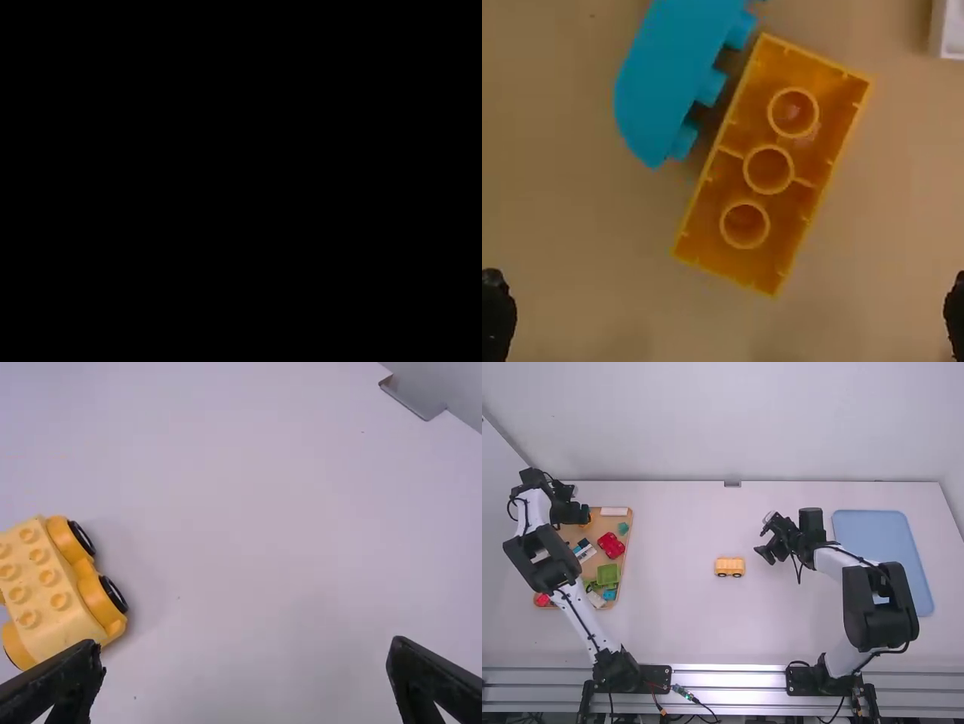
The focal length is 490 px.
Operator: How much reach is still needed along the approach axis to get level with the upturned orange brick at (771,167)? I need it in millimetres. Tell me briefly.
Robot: 42 millimeters more.
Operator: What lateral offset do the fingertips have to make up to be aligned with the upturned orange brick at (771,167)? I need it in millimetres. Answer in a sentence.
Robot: I'd say 12 millimeters to the right.
